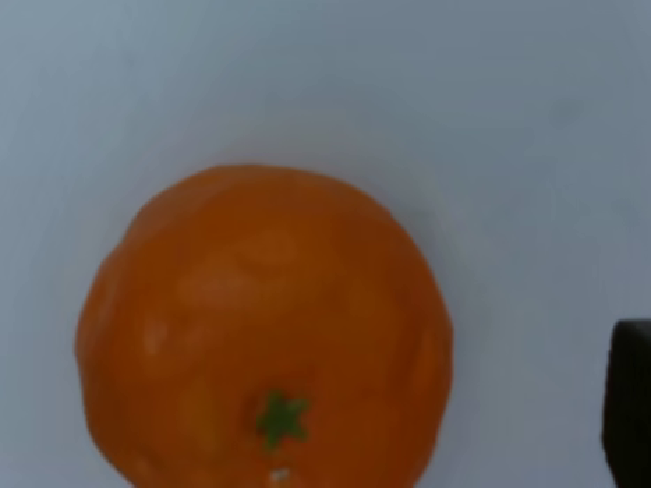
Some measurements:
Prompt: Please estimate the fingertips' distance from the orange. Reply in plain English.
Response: Distance from the fingertips to the orange: 17 millimeters.

